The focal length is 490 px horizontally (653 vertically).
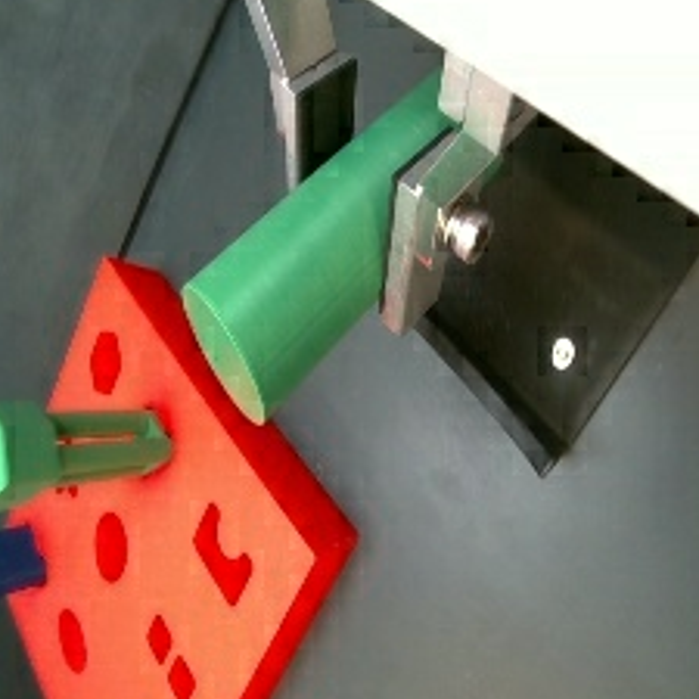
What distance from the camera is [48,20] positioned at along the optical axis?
0.338m

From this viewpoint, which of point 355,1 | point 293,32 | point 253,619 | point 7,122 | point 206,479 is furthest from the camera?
point 7,122

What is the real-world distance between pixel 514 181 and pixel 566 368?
76 millimetres

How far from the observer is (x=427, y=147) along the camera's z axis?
0.126 m

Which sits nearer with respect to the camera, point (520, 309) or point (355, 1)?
point (520, 309)

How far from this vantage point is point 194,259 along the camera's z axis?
36.9cm

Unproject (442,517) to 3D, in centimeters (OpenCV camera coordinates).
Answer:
(5.1, 6.9, 26.9)

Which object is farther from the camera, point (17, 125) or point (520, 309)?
point (17, 125)

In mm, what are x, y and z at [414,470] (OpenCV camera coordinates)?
(37, 52, 278)

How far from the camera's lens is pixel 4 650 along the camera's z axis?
0.419 meters

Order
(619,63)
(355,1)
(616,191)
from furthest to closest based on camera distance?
(355,1) → (616,191) → (619,63)

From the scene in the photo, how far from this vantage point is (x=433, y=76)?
16.5 cm

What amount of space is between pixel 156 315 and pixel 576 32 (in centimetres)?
31.2

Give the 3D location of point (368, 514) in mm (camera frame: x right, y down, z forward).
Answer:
(11, 74, 290)

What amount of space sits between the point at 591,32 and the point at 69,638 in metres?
0.421

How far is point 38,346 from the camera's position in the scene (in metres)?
0.414

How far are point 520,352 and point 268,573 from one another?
0.519 feet

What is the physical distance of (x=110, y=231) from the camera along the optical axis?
395 mm

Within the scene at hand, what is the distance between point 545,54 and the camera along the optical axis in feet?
0.222

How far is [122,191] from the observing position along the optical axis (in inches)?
15.24

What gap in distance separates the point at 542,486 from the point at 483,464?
0.030m
